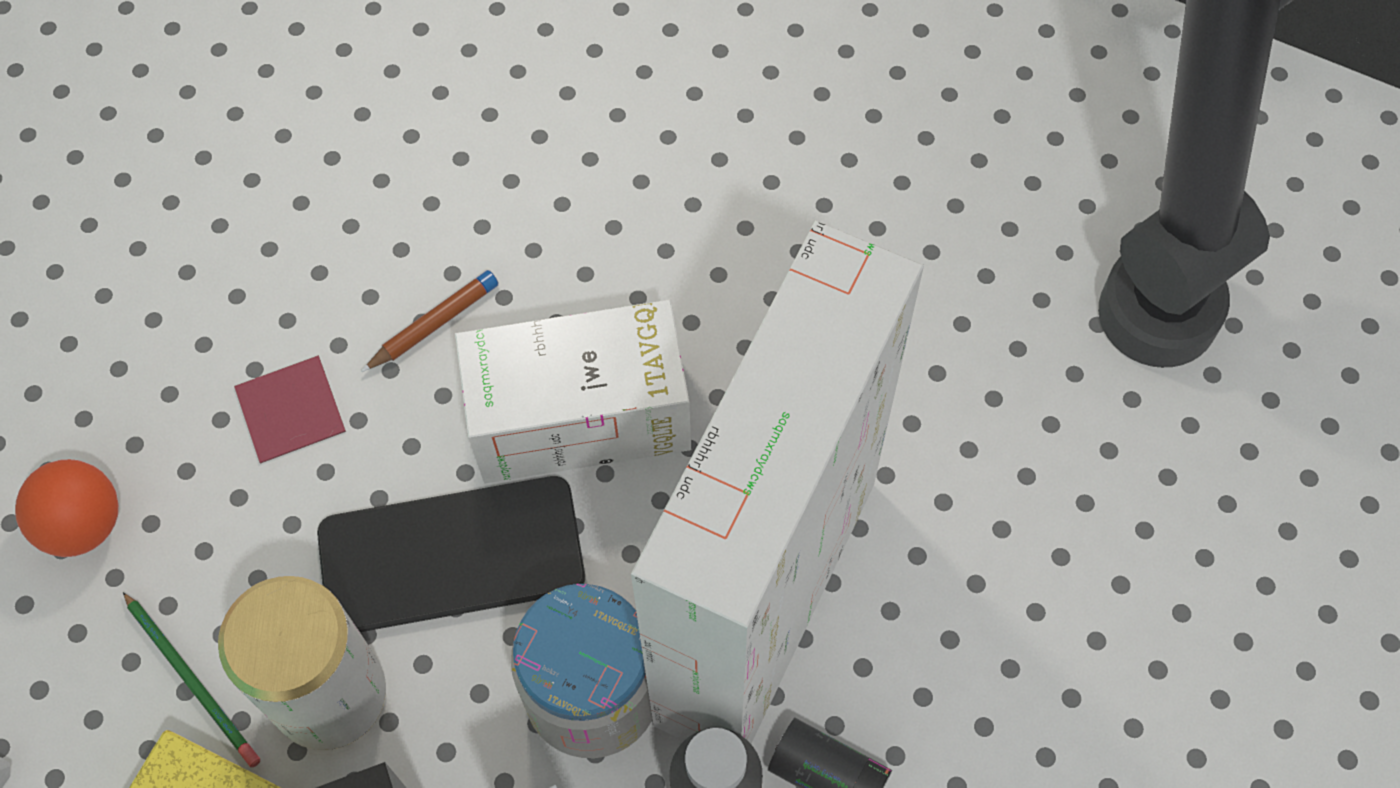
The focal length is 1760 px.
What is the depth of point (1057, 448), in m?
1.063
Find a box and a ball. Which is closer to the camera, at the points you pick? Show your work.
Box: pixel (773, 487), depth ≈ 75.3 cm
Ball: pixel (66, 508), depth ≈ 99.6 cm
Comparison: 75.3 < 99.6
Closer to the camera: box
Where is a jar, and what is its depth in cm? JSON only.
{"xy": [582, 671], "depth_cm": 91.2}
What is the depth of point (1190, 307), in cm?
99.5
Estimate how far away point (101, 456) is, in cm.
106.7
